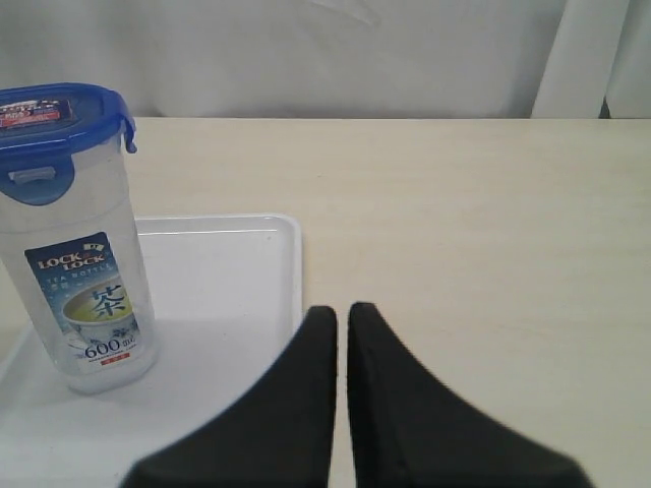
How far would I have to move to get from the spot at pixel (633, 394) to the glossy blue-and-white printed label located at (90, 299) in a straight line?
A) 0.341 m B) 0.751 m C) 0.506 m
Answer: A
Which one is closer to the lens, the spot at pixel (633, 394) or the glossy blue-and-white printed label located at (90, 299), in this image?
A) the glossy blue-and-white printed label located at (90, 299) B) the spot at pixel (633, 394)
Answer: A
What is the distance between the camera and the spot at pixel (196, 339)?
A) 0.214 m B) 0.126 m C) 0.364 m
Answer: C
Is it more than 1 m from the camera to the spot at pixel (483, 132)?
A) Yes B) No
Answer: B
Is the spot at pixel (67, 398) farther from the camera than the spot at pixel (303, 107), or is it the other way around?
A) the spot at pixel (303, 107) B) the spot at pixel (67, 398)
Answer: A
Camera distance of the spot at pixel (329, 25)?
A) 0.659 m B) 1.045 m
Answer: A
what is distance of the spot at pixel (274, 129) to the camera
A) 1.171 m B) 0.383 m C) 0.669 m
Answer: C
